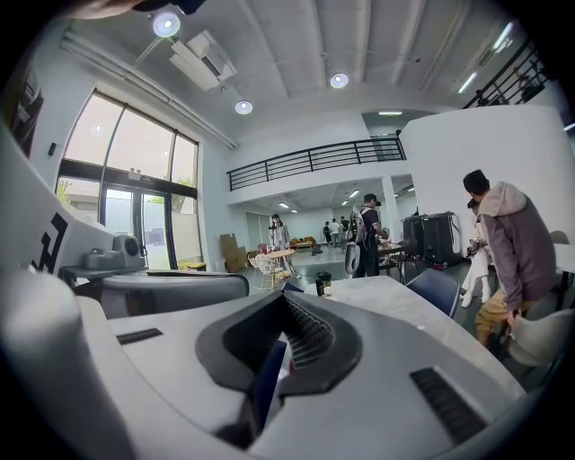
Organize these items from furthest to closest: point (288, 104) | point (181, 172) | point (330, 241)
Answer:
point (330, 241) → point (288, 104) → point (181, 172)

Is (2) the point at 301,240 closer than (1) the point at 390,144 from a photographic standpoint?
No

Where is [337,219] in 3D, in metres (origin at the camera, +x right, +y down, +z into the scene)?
(2.453, -0.359, 6.241)

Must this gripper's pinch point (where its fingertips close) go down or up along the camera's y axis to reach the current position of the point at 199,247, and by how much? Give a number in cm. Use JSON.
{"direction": "down", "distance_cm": 56.6}

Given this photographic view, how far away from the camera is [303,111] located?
392.8cm

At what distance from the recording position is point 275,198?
506.8 cm

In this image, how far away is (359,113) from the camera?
3.496 metres

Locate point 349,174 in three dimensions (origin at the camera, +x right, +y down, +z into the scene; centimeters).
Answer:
(186.8, -155.4, 366.8)

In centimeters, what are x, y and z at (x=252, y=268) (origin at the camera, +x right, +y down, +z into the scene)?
(-122.8, 148.6, 472.5)

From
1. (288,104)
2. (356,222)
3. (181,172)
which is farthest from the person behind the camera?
(288,104)

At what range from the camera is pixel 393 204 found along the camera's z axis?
3.325 m

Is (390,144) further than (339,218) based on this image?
No

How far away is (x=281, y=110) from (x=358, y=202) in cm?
522.2

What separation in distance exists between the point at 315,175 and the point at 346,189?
58.26 inches

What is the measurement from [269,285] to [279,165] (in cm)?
363.3

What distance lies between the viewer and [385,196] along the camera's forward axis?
11.109 ft

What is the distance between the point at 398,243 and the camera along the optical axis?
2057 mm

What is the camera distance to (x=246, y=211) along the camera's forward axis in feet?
18.720

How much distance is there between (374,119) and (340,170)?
9.861 ft

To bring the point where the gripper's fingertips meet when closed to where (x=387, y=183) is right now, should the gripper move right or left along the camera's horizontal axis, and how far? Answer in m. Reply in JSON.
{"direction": "right", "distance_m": 2.993}

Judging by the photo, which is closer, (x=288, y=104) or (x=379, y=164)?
(x=379, y=164)

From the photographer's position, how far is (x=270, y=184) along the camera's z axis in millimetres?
4321

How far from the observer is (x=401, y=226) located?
3.243m

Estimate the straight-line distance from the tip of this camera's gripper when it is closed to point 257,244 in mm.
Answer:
6130

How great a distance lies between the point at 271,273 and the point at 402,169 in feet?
15.140

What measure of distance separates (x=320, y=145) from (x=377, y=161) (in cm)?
188.6

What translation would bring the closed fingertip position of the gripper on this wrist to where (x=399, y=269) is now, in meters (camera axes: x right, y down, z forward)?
(1.930, 0.674, 1.749)
